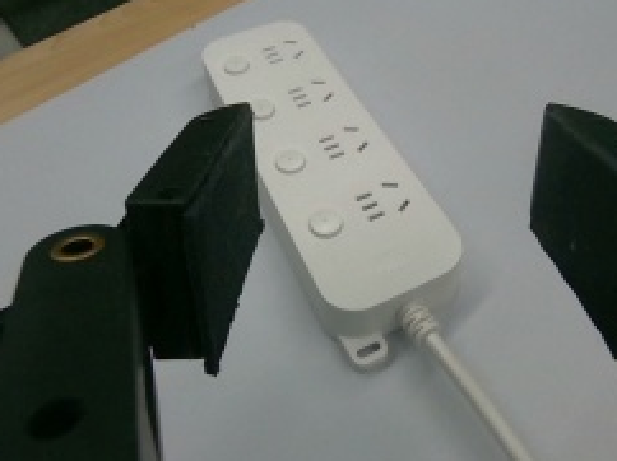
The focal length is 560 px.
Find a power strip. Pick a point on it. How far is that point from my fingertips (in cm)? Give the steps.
Where the fingertips would meet: at (409, 180), depth ~ 11.2 cm
Power strip: at (330, 171), depth ~ 27.1 cm
Forward = object depth - fingertip depth = 27.1 - 11.2 = 15.9 cm
Right of the fingertips ~ -2.4 cm
Down from the fingertips ~ -0.2 cm
Straight-line distance = sqrt(forward**2 + right**2 + down**2) = sqrt(15.9**2 + (-2.4)**2 + (-0.2)**2) = 16.1 cm
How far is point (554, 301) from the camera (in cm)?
25.9
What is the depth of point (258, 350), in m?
0.247
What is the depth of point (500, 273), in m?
0.269
